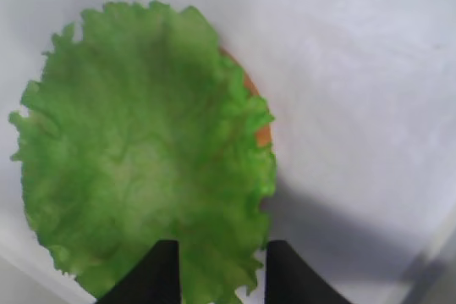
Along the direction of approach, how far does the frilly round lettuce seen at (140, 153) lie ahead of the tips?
The frilly round lettuce seen at (140, 153): 0.039 metres.
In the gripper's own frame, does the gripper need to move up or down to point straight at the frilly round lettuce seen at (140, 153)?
You'd move up.
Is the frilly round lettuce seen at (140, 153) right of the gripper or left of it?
Left, that's it.
